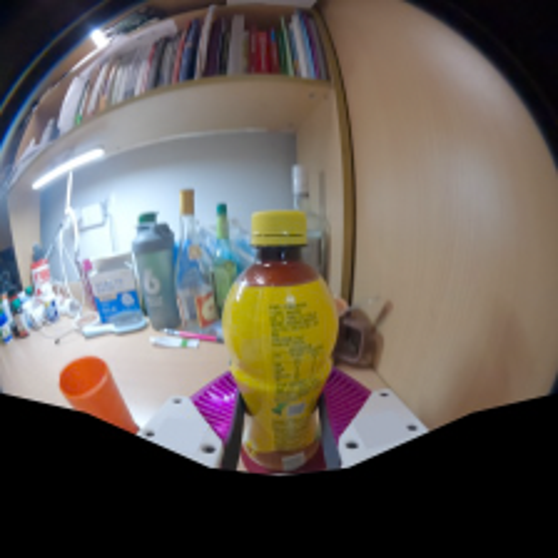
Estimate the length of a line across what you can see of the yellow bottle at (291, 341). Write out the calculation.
Real span ≈ 4.8 cm
Endpoints: (225, 341), (335, 341)
Span in pixels = 335 - 225 = 110 px
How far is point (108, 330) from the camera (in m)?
0.362
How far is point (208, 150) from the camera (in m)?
0.574
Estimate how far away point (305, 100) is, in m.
0.314
